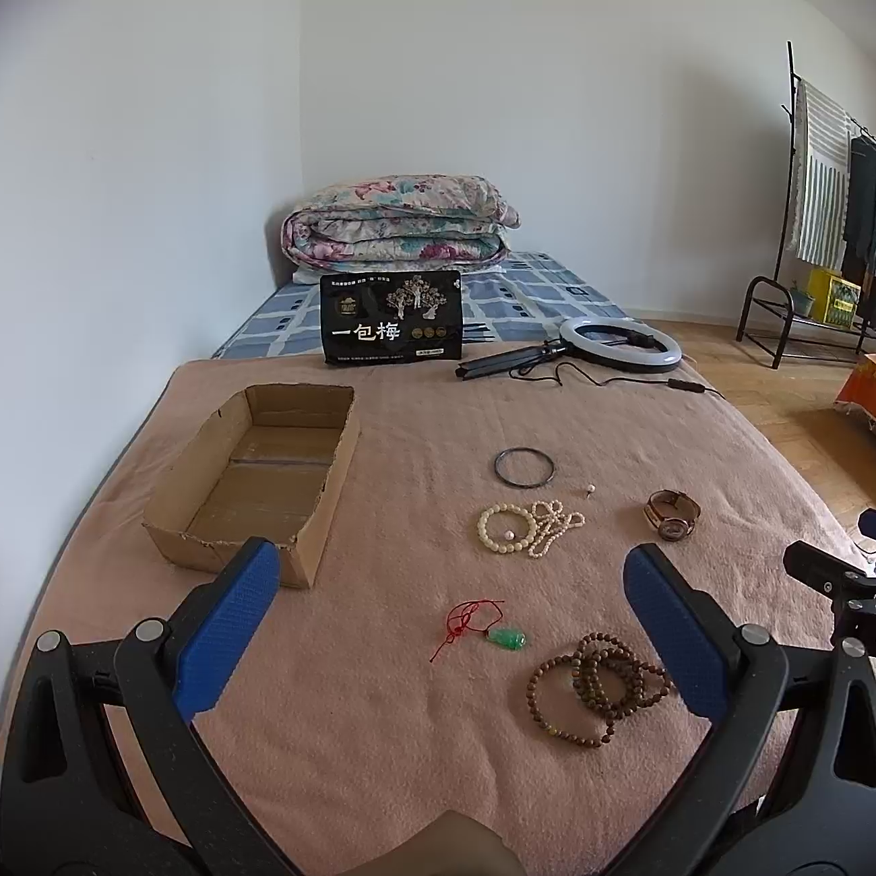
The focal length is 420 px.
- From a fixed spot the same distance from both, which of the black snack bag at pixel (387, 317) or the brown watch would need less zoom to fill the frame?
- The black snack bag.
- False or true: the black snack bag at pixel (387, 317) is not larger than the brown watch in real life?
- False.
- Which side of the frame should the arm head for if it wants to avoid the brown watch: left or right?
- Left.
